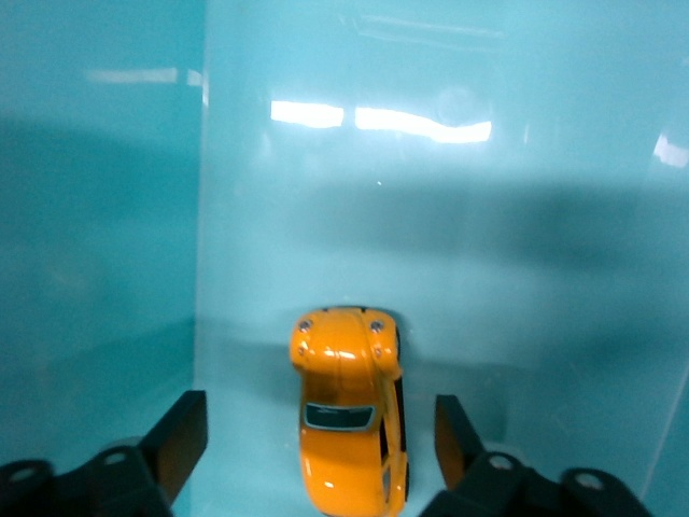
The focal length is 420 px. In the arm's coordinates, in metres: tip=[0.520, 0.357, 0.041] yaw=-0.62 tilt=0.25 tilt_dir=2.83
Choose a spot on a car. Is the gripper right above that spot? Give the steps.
Car: pixel (349, 415)
Going straight down, the gripper lands at: (328, 409)
Error right in the picture: about 0.009 m
Error up in the picture: about -0.002 m
Picture right, in the arm's axes = (cos(yaw), sin(yaw)) = (cos(-0.62), sin(-0.62)) = (0.814, -0.581)
Picture up, in the arm's axes = (-sin(yaw), cos(yaw)) = (0.581, 0.814)
Move = error right * picture right + error up * picture up = 0.009 * (0.814, -0.581) + (-0.002) * (0.581, 0.814) = (0.006, -0.007) m
Goal = tip + move = (0.520, 0.357) + (0.006, -0.007) = (0.526, 0.350) m
Length of the move = sqrt(0.006^2 + (-0.007)^2) = 0.009 m
Lined up (within 0.02 m)? 0.009 < 0.02, so yes
